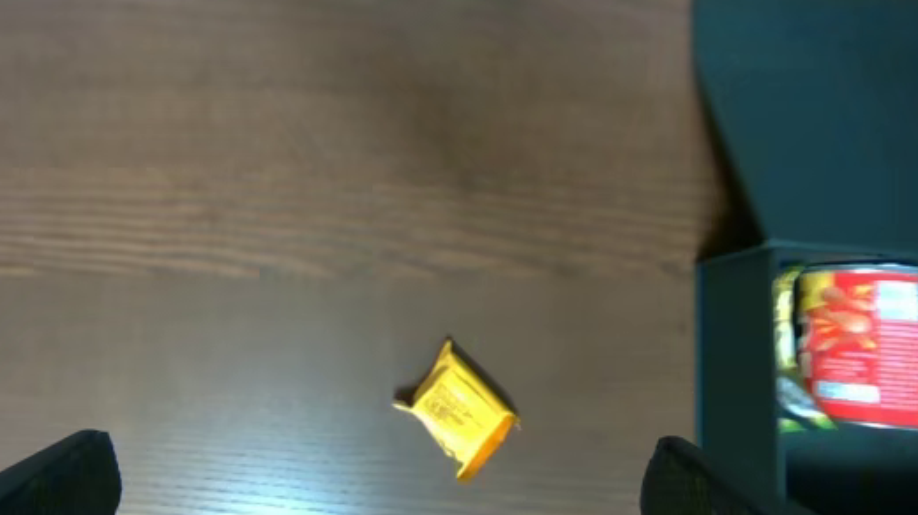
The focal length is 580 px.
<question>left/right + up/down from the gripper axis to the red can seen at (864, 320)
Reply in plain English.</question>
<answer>The sideways and vertical offset from the gripper's axis to the red can seen at (864, 320) is 12.2 inches to the right and 4.7 inches down.</answer>
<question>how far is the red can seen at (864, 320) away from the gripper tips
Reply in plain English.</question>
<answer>The Euclidean distance from the gripper fingertips to the red can seen at (864, 320) is 16.0 inches.</answer>
